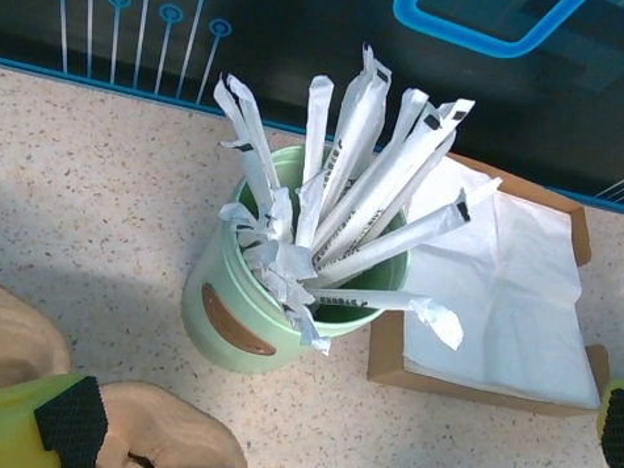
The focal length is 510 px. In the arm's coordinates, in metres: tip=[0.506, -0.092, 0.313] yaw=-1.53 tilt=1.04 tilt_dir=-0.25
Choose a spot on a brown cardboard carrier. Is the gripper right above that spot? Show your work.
Brown cardboard carrier: pixel (388, 327)
Where the gripper would land: (165, 458)
Gap right in the image ~ 0.160 m
Gap up in the image ~ 0.101 m
Image right, in the arm's axes = (cos(yaw), sin(yaw)) = (cos(-1.53), sin(-1.53)) = (0.041, -0.999)
Image up, in the arm's axes = (-sin(yaw), cos(yaw)) = (0.999, 0.041)
Move = gap right * image right + gap up * image up = 0.160 * (0.041, -0.999) + 0.101 * (0.999, 0.041) = (0.107, -0.156) m
New position = tip + move = (0.506, -0.092) + (0.107, -0.156) = (0.613, -0.248) m
Distance to move = sqrt(0.107**2 + (-0.156)**2) = 0.189 m
Lined up (within 0.02 m)? 0.189 >= 0.02, so no
